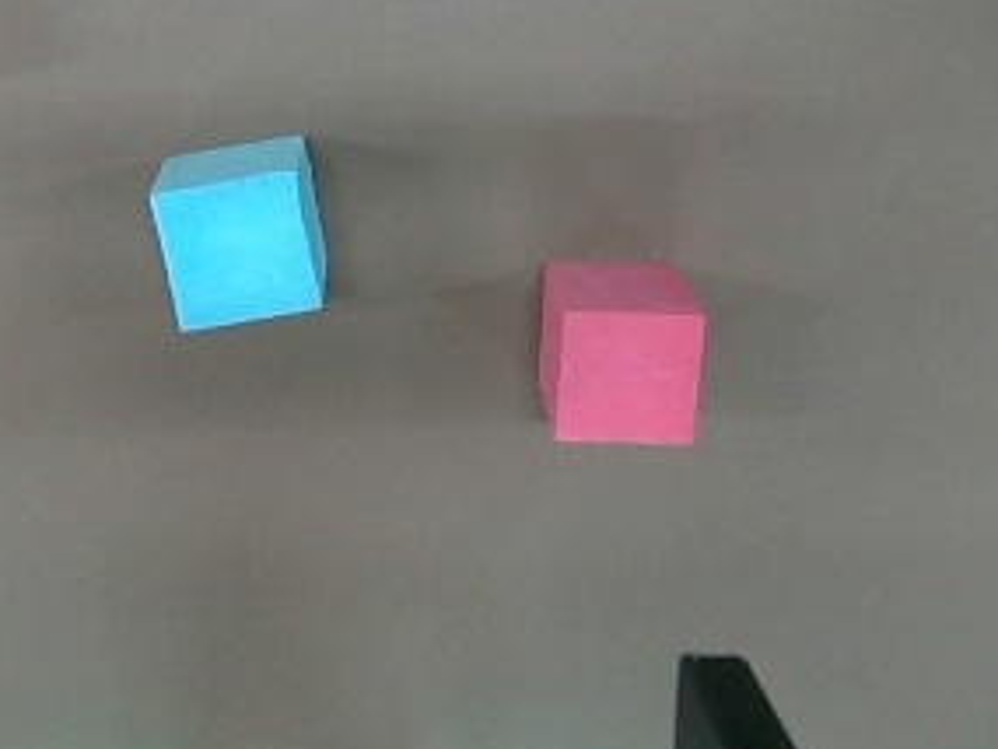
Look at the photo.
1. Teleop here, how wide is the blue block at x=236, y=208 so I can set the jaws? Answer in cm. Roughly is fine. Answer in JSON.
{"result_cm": 6}
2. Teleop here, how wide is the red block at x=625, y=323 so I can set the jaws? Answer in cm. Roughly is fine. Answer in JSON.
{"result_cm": 7}
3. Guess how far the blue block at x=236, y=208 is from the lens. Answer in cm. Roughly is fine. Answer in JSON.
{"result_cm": 54}
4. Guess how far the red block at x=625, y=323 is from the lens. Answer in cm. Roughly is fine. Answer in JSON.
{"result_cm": 55}
